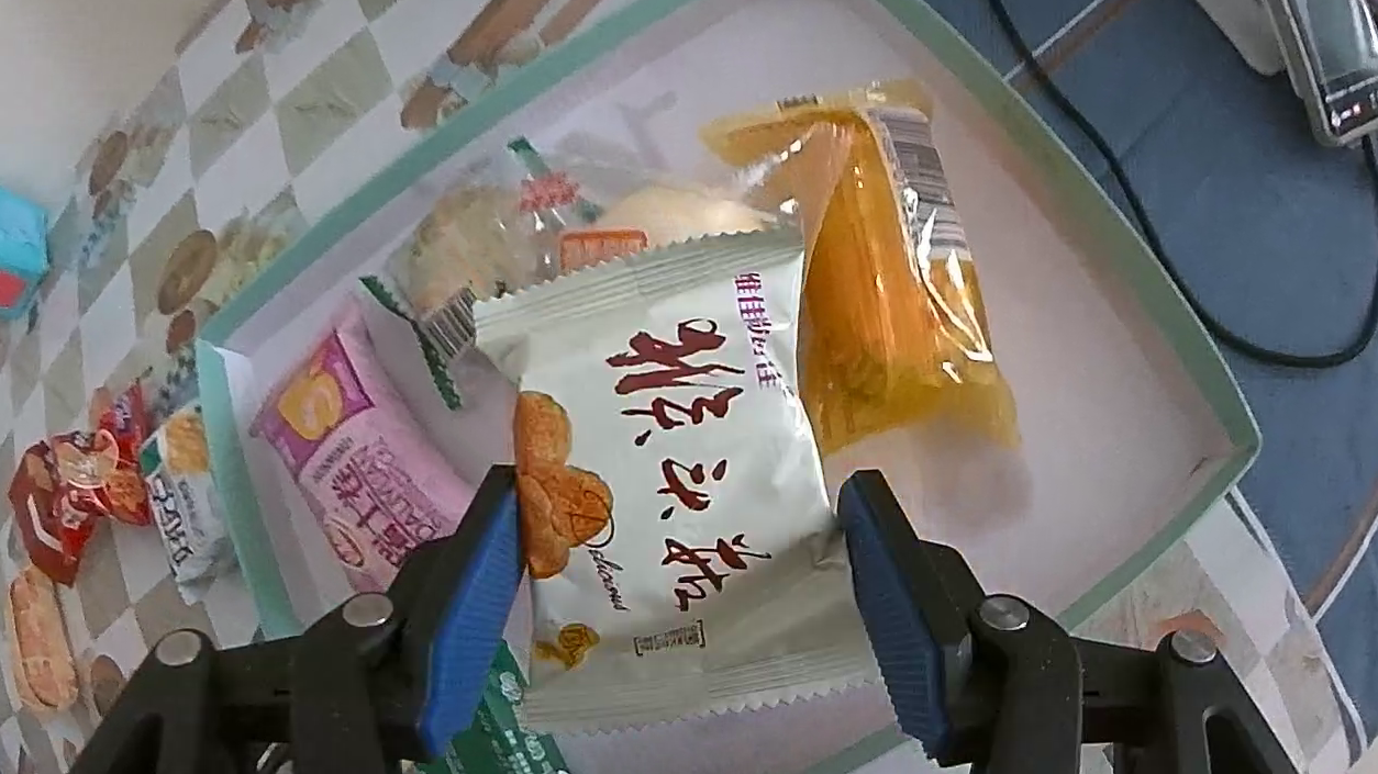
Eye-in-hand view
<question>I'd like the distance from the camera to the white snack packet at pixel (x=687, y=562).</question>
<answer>10.6 centimetres.</answer>
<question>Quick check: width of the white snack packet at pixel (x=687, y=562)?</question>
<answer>5.1 centimetres.</answer>
